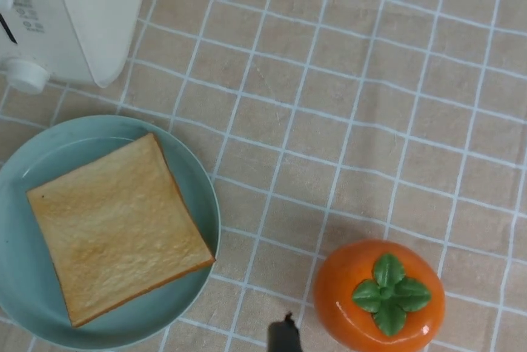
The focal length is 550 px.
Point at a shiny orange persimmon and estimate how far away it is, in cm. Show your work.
Location: (346, 269)
Edges: (316, 282), (443, 314)
Size in the image = sqrt((443 - 316)^2 + (314 - 282)^2) = 131 px
Physical size ≈ 8.6 cm
Distance from the camera = focal length * physical size / size in the image = 550 * 8.6 / 131 = 36.1 cm
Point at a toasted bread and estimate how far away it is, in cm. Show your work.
Location: (123, 238)
Edges: (52, 259), (181, 198)
Size in the image = sqrt((181 - 52)^2 + (259 - 198)^2) = 143 px
Physical size ≈ 10.4 cm
Distance from the camera = focal length * physical size / size in the image = 550 * 10.4 / 143 = 40.0 cm
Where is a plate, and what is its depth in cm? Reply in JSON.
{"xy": [82, 138], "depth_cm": 44.7}
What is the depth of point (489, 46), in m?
0.469
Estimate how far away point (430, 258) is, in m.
0.429
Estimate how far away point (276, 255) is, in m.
0.431
